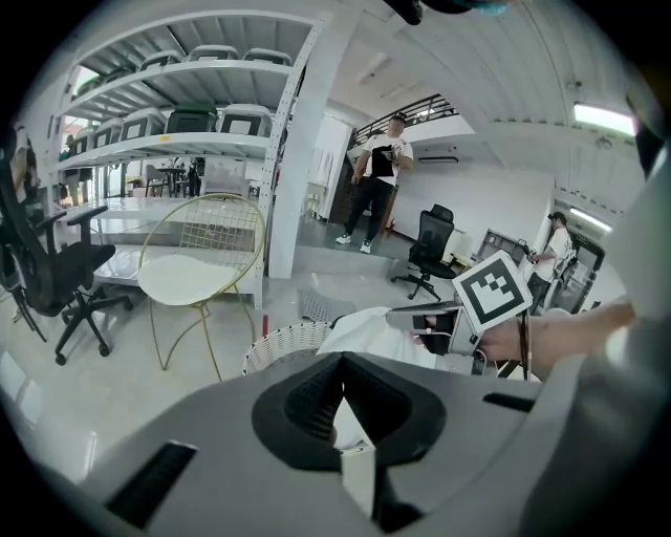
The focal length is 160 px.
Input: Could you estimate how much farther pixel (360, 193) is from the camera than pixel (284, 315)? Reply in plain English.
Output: The extra depth of pixel (360, 193) over pixel (284, 315) is 0.623 meters.
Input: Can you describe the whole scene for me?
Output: This is a bright, white indoor space with a tall metal shelving unit holding bins, a gold wire chair and black office chairs. A couple of people are standing in the background. In front, a hand-held gripper and an arm with a black-and-white square marker are near a white woven basket with white fabric.
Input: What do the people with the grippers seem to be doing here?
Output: It looks like someone is using grippers to handle white fabric at a woven basket, perhaps putting laundry in or taking it out.
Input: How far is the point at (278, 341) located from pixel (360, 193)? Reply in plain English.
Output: The actual distance between the point at (278, 341) and pixel (360, 193) is close to 1.719 meters.
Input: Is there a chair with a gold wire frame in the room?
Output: Yes, a chair with a gold wire frame and a pale seat stands in front of the shelves.
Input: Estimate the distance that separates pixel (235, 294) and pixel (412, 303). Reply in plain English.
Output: The vector from pixel (235, 294) to pixel (412, 303) has a length of 1.741 meters.
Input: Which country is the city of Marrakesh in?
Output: Marrakesh is in Morocco.
